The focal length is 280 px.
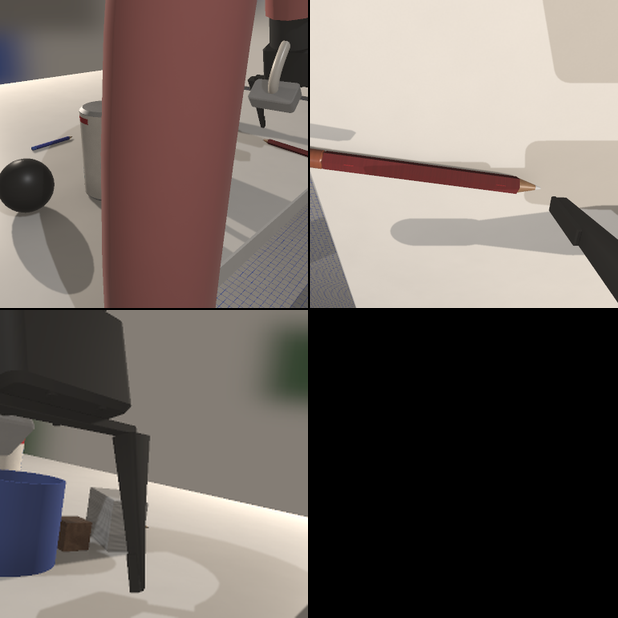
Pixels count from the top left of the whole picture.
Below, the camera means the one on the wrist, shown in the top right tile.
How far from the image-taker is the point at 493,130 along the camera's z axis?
0.15 meters

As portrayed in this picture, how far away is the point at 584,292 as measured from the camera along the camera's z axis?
0.963 feet

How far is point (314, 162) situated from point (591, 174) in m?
0.16

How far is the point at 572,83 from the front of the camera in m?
0.13

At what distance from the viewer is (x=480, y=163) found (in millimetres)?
162

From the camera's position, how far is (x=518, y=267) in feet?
0.83

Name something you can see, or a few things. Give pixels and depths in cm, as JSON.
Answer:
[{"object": "pencil", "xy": [411, 170], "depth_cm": 15.0}]

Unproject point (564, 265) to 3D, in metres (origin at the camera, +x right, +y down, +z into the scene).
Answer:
(0.085, 0.096, 0.253)

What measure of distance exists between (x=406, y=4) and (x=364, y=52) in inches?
1.04

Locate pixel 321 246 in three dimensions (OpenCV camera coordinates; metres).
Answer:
(-1.005, 0.654, 1.837)

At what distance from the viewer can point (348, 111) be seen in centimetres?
13.0

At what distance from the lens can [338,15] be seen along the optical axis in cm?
10.1

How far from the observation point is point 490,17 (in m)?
0.11

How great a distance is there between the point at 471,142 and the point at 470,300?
222 mm
